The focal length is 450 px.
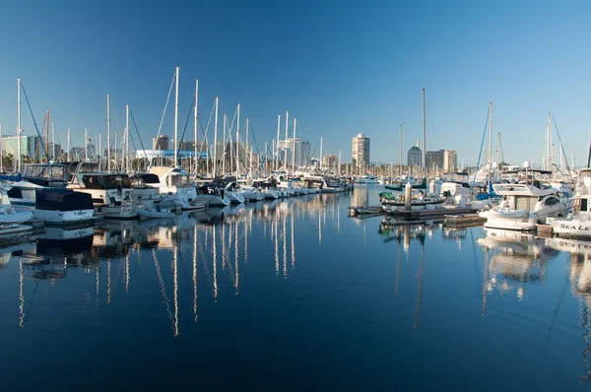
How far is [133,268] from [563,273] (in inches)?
762

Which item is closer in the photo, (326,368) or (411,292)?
(326,368)

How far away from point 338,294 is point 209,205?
41074 millimetres

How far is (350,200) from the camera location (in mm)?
78312

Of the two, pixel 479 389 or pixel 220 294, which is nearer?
pixel 479 389

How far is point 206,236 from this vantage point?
30.3 m

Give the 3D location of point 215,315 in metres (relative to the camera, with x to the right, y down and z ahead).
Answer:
(-2.39, 3.57, 13.49)

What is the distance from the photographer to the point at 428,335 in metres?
12.2

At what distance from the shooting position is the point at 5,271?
60.8 feet

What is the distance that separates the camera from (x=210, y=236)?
30.3m

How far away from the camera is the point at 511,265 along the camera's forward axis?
880 inches

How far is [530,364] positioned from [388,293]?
6.65 m

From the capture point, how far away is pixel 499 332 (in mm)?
12500

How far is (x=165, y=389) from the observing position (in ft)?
29.3

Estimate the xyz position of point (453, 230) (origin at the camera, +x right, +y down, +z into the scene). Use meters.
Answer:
(12.66, 2.80, 36.22)

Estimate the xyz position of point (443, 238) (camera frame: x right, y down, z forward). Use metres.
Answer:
(10.41, 3.01, 31.77)

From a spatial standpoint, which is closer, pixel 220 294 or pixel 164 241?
pixel 220 294

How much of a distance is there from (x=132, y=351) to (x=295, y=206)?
50.7m

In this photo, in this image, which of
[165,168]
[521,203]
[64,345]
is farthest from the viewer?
[165,168]

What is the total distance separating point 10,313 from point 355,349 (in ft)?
33.1

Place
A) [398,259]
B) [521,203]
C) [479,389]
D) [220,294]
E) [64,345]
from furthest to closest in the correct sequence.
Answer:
1. [521,203]
2. [398,259]
3. [220,294]
4. [64,345]
5. [479,389]

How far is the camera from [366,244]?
1129 inches

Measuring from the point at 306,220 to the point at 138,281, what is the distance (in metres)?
27.1
